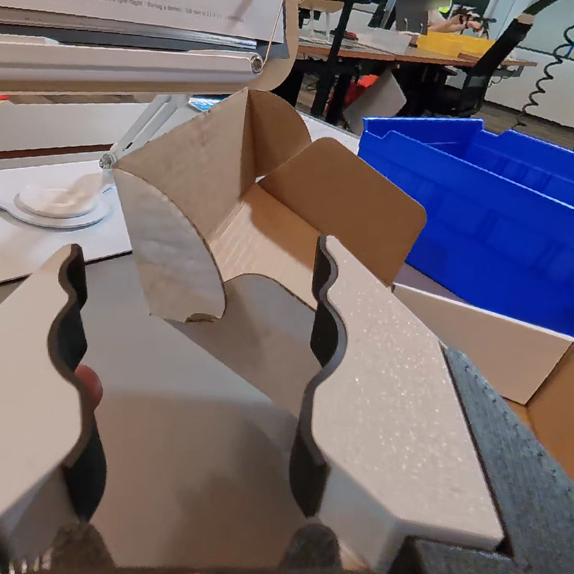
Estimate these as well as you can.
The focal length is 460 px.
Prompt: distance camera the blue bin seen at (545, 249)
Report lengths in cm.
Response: roughly 36.4 cm

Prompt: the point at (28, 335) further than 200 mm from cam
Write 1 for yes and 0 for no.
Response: 0

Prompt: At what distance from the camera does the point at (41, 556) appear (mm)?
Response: roughly 62 mm

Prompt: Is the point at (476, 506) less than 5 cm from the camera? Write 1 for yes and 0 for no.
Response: 0

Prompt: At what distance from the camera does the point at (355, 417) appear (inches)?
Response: roughly 3.2 in

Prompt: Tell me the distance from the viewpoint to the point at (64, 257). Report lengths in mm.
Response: roughly 113 mm

